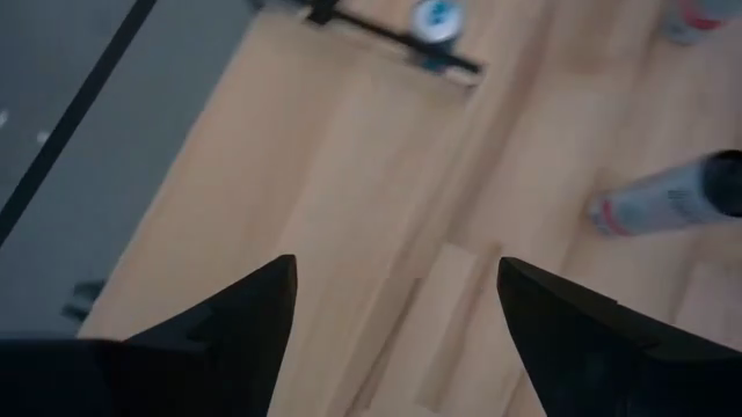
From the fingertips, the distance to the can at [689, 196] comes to 310 mm.
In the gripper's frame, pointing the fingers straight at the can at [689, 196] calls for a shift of 243 mm to the right and 34 mm down.
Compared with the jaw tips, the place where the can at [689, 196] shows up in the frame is higher.
